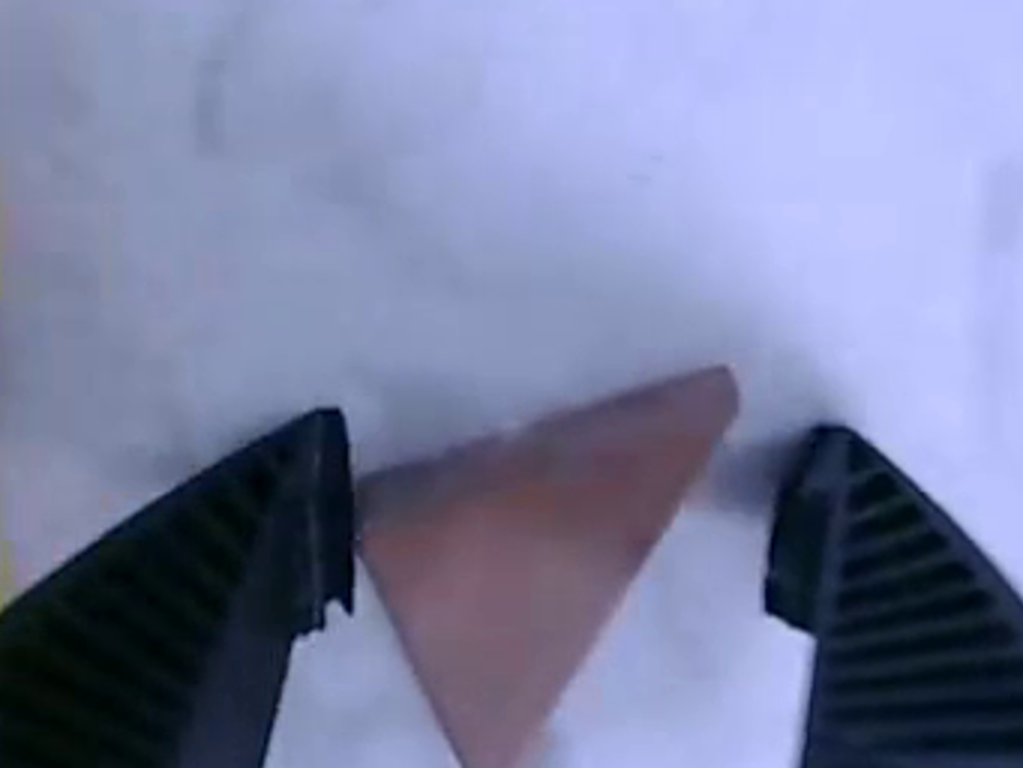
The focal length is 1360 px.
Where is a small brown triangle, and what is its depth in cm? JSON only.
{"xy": [502, 550], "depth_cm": 12.0}
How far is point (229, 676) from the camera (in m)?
0.099
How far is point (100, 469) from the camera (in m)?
0.124
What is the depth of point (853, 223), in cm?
11.0
